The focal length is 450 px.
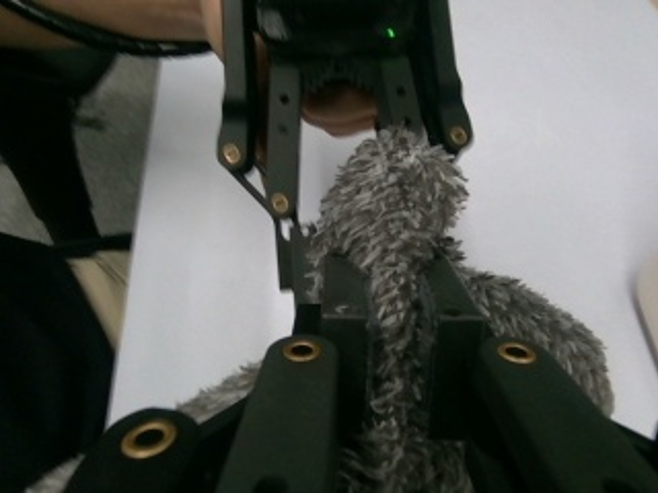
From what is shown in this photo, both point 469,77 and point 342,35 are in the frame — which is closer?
point 342,35

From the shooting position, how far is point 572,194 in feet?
1.087

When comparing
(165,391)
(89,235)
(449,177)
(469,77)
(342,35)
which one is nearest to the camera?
(449,177)

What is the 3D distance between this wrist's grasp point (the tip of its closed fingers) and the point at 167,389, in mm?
191

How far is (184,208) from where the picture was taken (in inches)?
12.69

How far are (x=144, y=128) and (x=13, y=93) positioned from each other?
3.354ft

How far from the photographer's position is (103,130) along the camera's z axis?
51.68 inches

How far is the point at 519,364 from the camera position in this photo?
6.6 centimetres

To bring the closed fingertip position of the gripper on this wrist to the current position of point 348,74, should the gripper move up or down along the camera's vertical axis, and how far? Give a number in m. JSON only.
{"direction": "up", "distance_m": 0.066}

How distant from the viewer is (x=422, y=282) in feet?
0.278

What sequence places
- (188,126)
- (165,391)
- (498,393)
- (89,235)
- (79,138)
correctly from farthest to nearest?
(79,138) → (89,235) → (188,126) → (165,391) → (498,393)

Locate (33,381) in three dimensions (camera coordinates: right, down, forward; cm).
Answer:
(-20.5, 9.4, 31.2)

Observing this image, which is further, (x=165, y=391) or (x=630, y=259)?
(x=630, y=259)

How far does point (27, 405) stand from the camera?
11.88 inches

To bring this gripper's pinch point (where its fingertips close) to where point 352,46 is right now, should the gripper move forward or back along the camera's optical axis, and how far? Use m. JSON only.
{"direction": "forward", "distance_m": 0.032}

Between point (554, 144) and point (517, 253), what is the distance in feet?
0.384

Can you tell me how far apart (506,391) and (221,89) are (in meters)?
0.384

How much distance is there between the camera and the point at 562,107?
1.257 ft

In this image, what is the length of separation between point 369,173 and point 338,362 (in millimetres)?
52

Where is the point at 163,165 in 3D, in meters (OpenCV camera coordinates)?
(-0.126, -0.062, 0.343)

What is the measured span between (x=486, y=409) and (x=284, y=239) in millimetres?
98

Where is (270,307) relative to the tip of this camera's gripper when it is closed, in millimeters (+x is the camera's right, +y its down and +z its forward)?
(-48, 32, 170)

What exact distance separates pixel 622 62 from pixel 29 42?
0.501 m

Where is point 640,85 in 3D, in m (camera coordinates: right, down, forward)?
(0.285, -0.147, 0.400)

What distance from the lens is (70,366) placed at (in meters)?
0.336

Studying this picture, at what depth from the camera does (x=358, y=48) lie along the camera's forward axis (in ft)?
0.474

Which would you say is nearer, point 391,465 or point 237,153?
point 391,465
